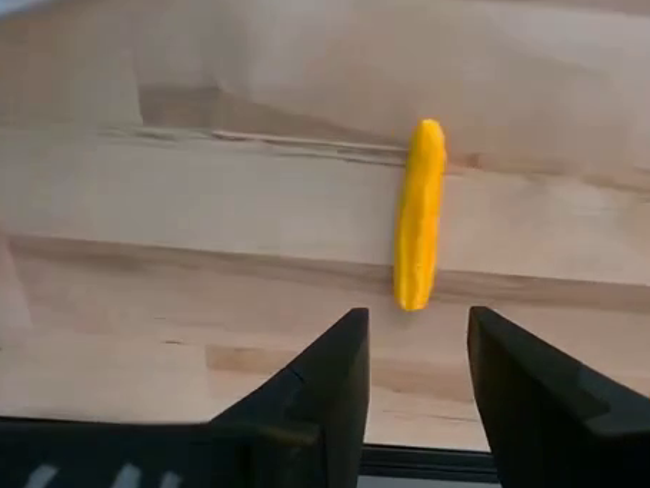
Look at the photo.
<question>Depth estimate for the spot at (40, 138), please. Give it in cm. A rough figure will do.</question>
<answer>16cm.</answer>
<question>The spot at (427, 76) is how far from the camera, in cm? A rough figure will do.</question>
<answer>14cm.</answer>
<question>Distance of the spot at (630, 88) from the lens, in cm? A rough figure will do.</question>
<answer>13cm.</answer>
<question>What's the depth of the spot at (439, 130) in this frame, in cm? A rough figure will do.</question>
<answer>14cm.</answer>
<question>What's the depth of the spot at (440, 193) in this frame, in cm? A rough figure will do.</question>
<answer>15cm.</answer>
